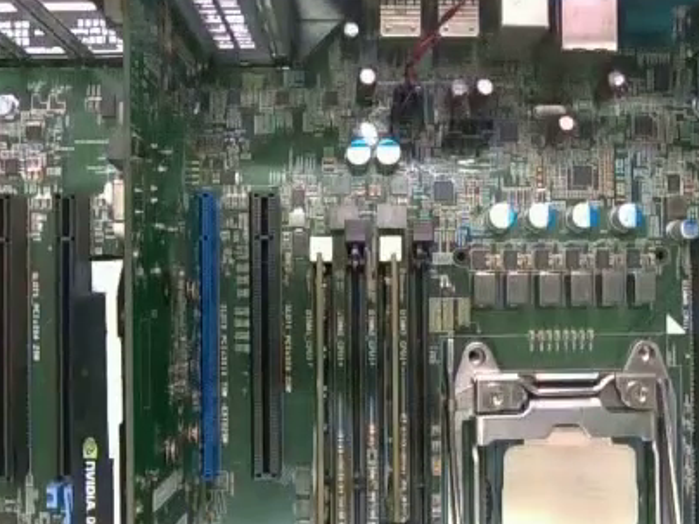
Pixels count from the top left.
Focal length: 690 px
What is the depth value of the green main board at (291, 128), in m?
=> 0.23 m
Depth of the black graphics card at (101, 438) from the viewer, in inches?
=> 6 in
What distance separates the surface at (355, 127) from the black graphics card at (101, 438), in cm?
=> 12 cm
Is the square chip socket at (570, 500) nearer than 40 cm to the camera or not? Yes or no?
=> Yes
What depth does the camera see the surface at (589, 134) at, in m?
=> 0.22 m
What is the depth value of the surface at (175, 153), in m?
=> 0.19 m
